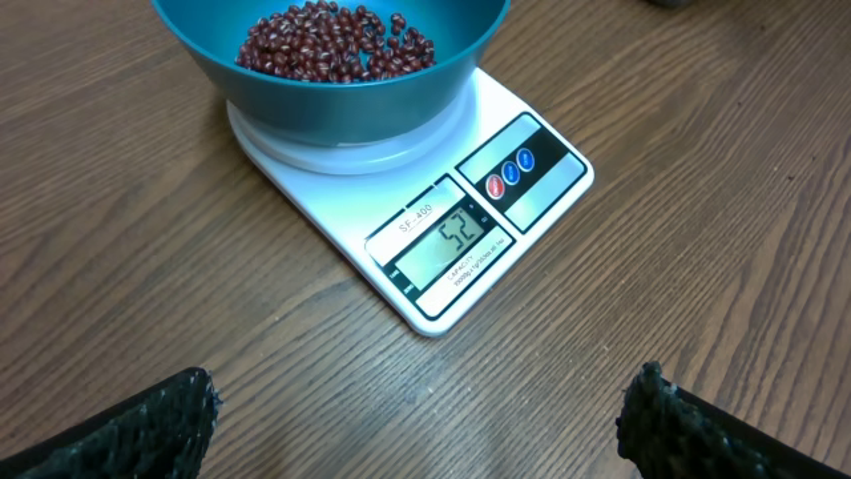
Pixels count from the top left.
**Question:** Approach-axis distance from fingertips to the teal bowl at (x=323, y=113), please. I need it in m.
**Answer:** 0.116 m.

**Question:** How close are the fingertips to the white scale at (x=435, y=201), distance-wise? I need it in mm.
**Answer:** 155 mm.

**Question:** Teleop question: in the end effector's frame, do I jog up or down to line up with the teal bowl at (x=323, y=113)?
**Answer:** Up.

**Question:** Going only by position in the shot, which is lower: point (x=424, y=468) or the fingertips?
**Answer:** Point (x=424, y=468).

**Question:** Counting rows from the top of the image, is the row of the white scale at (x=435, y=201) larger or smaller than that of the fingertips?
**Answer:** Smaller.

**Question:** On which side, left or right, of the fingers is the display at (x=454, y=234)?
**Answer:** Right.

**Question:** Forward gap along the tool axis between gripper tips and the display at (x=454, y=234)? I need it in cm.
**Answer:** 14.2 cm.

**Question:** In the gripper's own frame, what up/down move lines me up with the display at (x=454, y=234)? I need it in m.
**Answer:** Down 0.028 m.

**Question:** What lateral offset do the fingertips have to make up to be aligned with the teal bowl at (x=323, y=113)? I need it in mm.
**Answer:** Left 43 mm.

